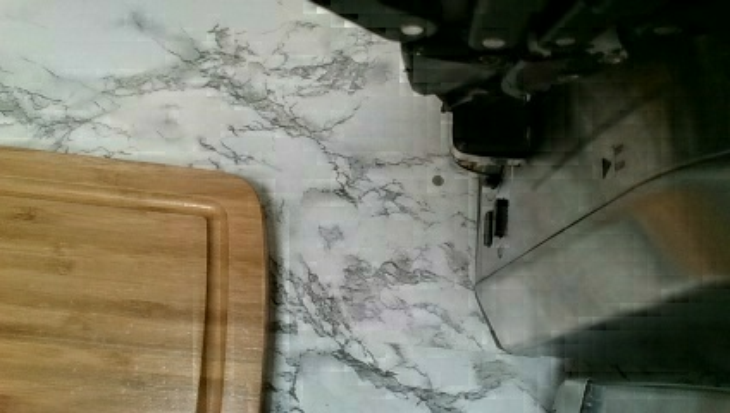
The distance from the camera to the toaster seen at (603, 222) is 5 inches.
The vector from the spot at pixel (367, 133) to the toaster seen at (603, 222) has a length of 7 inches.
From where the picture was taken, the spot at pixel (26, 66) is about 11 inches away.
The estimated depth of the spot at pixel (367, 133) from the camera is 11 inches.
The spot at pixel (314, 155) and the spot at pixel (26, 66) are 6 inches apart.
In camera coordinates, the spot at pixel (407, 202) has a depth of 11 inches.
The spot at pixel (49, 160) has a depth from the camera of 10 inches.
From the viewpoint of this photo, the spot at pixel (288, 326) is 10 inches away.
